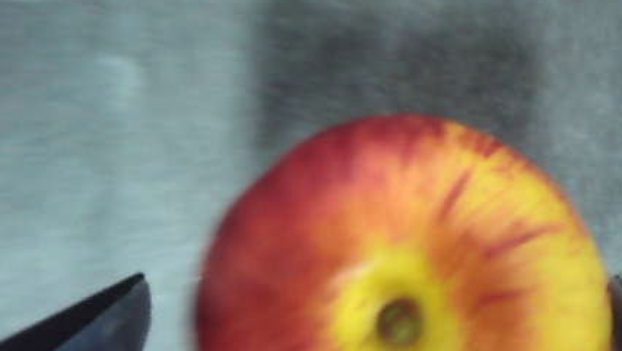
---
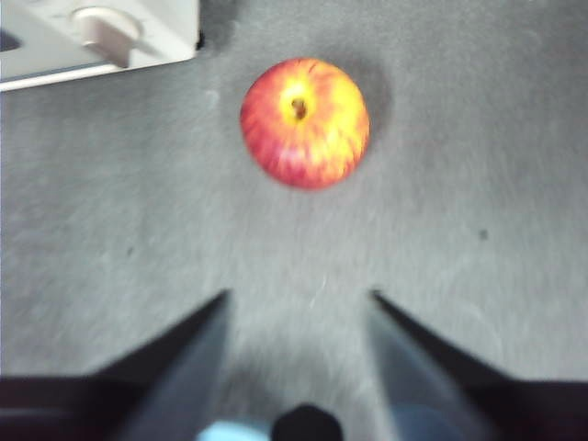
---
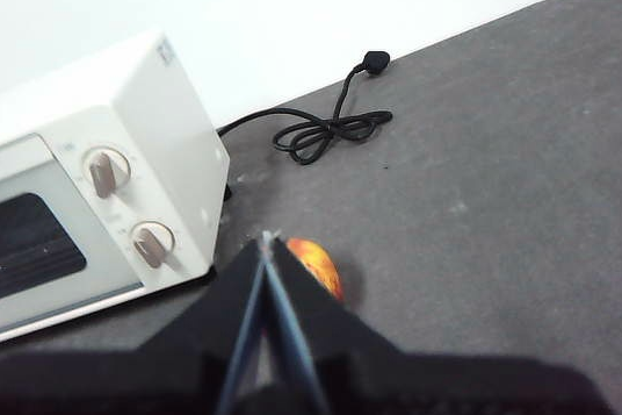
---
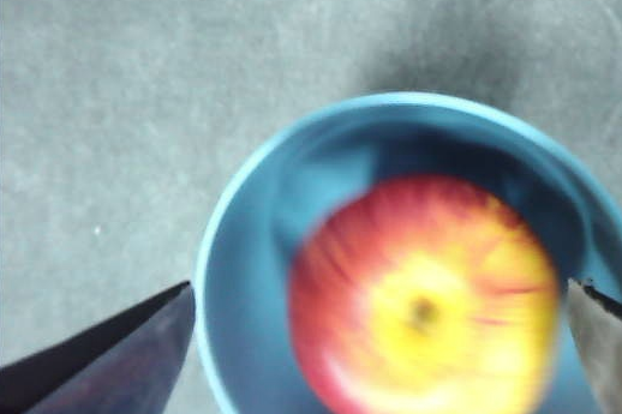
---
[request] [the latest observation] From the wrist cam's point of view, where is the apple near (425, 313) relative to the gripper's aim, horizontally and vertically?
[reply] Shift it 0.4 inches right and 0.1 inches down.
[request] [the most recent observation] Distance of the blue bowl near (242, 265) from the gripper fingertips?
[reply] Approximately 2.2 inches.
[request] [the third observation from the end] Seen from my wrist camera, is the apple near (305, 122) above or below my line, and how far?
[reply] The apple near (305, 122) is 1.6 inches up.
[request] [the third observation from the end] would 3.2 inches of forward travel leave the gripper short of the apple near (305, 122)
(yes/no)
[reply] Yes.
